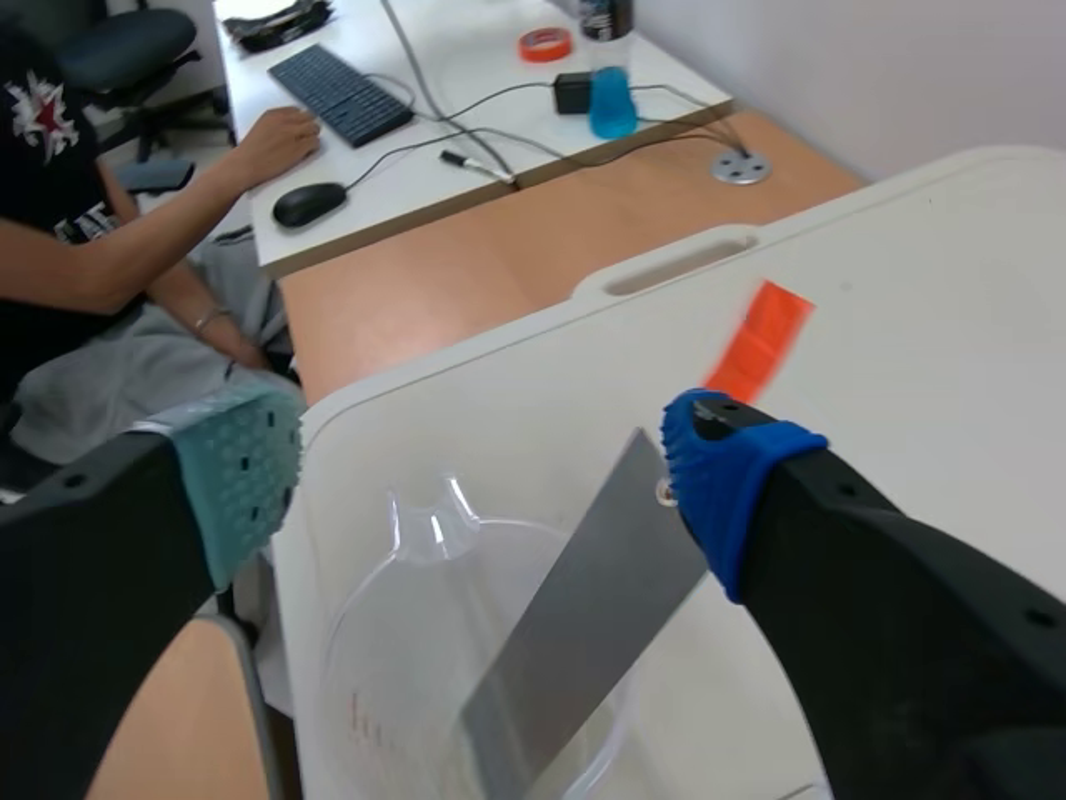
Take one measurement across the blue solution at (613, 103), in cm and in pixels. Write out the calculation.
Physical size ≈ 5.6 cm
Endpoints: (592, 103), (633, 103)
Apparent size = 633 - 592 = 41 px
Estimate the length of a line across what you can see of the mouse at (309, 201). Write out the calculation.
Physical size ≈ 10.3 cm
Endpoints: (274, 219), (343, 185)
Apparent size = √((343 - 274)² + (219 - 185)²) = 77 px
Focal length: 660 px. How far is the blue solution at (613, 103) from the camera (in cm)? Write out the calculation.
Distance from the camera = focal length × physical size / apparent size = 660 × 5.6 / 41 = 90.1 cm
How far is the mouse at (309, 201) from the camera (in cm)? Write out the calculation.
Distance from the camera = focal length × physical size / apparent size = 660 × 10.3 / 77 = 88.3 cm
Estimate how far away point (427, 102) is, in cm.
103.2
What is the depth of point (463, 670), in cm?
27.8
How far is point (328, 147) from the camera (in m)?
0.987
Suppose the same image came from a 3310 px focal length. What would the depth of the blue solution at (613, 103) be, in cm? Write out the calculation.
Distance from the camera = focal length × physical size / apparent size = 3310 × 5.6 / 41 = 452.1 cm
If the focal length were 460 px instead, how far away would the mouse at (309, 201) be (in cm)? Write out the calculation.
Distance from the camera = focal length × physical size / apparent size = 460 × 10.3 / 77 = 61.5 cm
